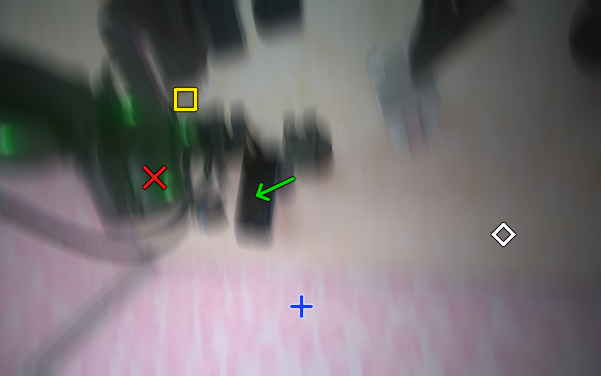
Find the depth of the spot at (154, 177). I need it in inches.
7.9 inches.

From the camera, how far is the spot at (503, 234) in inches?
14.6 inches.

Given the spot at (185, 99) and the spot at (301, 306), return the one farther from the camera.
The spot at (301, 306).

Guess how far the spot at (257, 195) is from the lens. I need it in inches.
14.6 inches.

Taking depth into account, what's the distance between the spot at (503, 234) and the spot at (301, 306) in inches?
16.6 inches.

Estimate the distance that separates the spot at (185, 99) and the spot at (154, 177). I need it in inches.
10.2 inches.

